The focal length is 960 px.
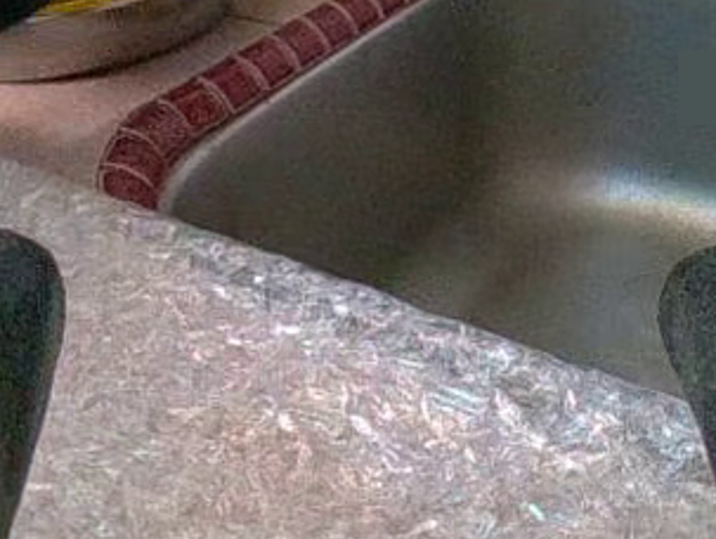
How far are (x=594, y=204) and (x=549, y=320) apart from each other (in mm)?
83

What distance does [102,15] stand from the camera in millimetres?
303

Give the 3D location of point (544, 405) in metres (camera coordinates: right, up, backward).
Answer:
(0.030, -0.022, -0.156)

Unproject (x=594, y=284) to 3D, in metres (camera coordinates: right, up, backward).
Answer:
(0.114, -0.007, -0.473)

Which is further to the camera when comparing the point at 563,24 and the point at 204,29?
the point at 563,24

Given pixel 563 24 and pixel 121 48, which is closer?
pixel 121 48

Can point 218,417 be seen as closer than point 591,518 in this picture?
No

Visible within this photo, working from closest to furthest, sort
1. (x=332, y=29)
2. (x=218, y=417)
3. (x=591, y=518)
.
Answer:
(x=591, y=518), (x=218, y=417), (x=332, y=29)

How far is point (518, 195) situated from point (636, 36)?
0.097 meters

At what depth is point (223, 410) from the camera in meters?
0.161

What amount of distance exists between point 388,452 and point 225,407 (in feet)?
0.098

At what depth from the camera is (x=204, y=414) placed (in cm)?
16.0

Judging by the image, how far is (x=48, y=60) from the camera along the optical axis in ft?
1.034

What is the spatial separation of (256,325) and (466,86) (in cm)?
30.1

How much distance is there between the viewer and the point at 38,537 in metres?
0.142

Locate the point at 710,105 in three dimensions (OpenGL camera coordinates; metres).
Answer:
(0.170, 0.080, -0.469)

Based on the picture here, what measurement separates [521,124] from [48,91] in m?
0.254

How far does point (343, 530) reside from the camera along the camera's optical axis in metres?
0.139

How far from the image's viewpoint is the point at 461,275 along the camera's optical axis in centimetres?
46.9

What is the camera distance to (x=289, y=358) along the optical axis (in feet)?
0.558

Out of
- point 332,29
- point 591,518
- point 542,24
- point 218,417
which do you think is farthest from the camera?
point 542,24

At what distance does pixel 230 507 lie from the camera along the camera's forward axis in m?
0.144

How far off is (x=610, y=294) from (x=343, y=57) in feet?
0.611
